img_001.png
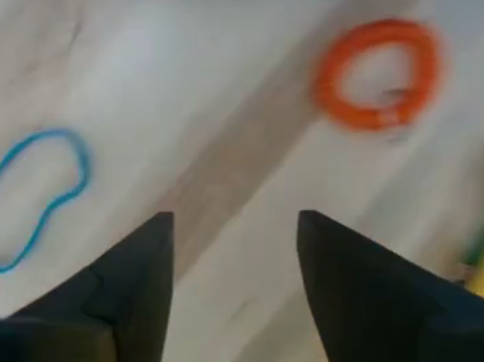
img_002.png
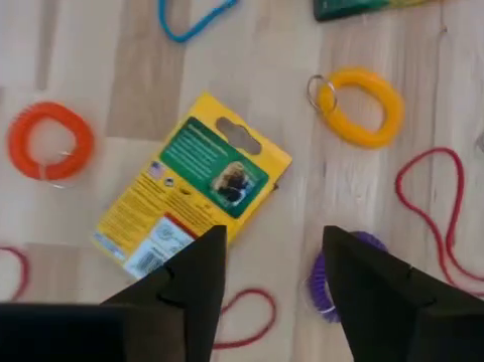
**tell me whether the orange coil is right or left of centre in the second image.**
Left.

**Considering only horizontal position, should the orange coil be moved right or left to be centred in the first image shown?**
Left.

